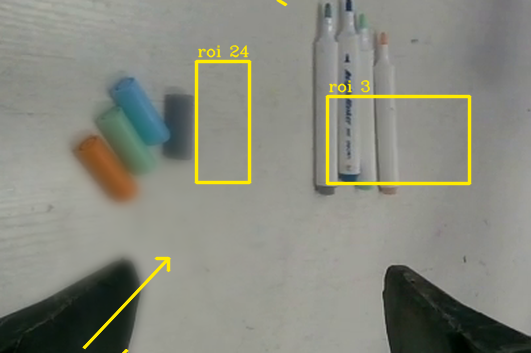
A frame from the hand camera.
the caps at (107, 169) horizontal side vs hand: Left
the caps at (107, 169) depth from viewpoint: 221 mm
